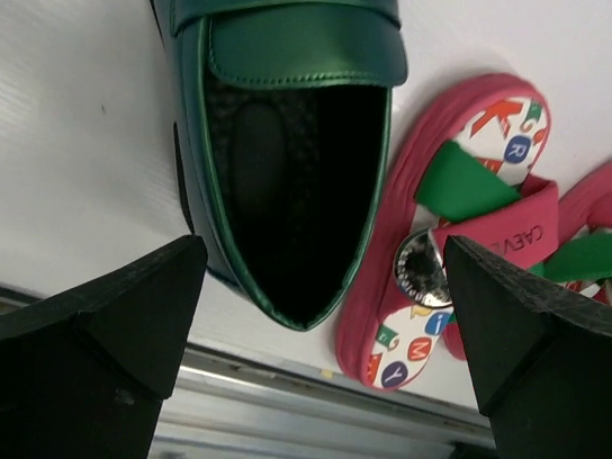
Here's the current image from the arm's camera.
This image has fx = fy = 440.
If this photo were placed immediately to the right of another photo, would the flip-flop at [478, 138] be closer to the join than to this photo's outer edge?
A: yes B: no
B
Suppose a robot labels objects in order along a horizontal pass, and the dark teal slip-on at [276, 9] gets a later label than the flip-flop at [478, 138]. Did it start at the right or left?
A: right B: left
A
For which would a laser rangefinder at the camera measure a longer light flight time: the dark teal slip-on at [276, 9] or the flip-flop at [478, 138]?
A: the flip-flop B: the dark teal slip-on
A
